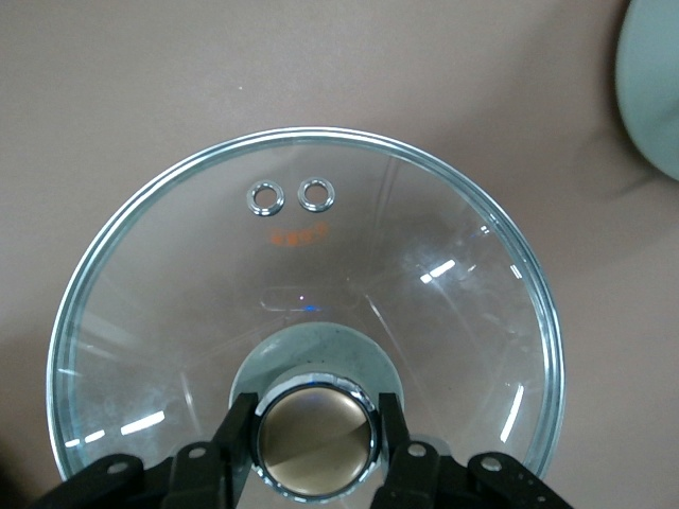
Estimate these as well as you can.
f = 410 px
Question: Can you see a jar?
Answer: no

